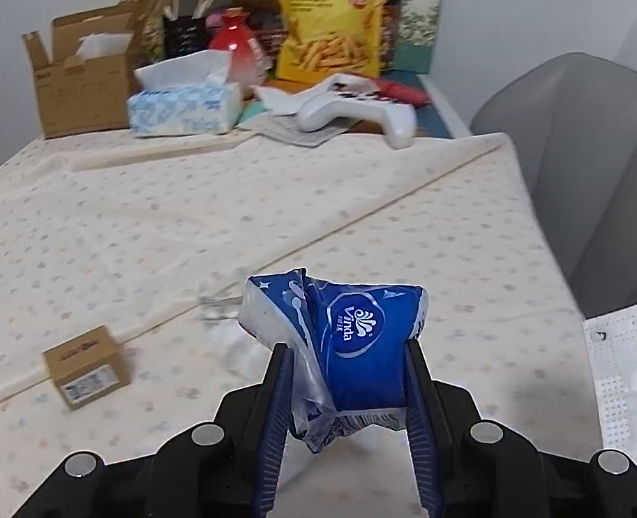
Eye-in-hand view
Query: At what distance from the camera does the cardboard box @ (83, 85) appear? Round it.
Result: 51 cm
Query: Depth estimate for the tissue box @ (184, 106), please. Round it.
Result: 50 cm
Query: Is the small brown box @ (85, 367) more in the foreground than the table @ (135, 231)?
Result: yes
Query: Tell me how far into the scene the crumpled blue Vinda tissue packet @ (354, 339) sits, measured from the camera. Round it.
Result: 12 cm
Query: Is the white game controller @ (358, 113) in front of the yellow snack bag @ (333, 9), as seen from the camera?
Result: yes
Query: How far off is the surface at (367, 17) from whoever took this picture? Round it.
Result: 68 cm
